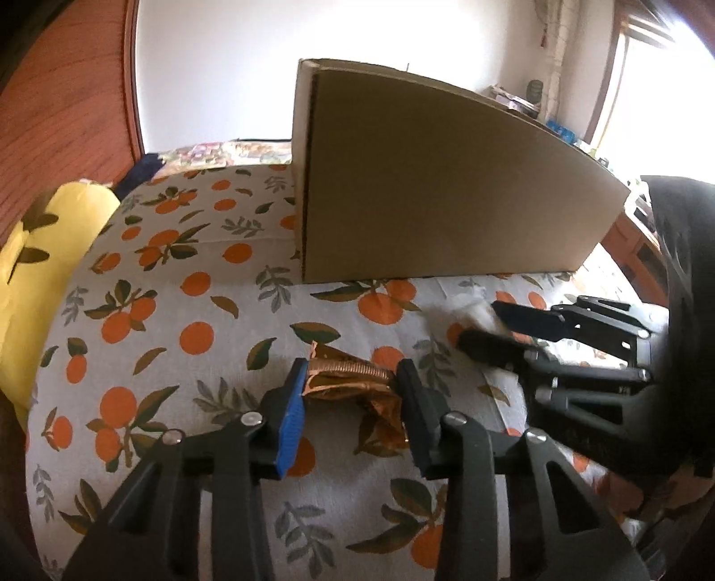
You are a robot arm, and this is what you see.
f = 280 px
> Is there a large cardboard box in view? (yes/no)
yes
> Find the depth of the orange-print sheet near (187,313). Use a full sentence.
In camera coordinates, the orange-print sheet near (187,313) has a depth of 13.9 cm.
> How far from the camera would you say the crinkled copper-coloured snack wrapper is? Use a full sentence.
The distance between the camera and the crinkled copper-coloured snack wrapper comes out to 10.9 cm.
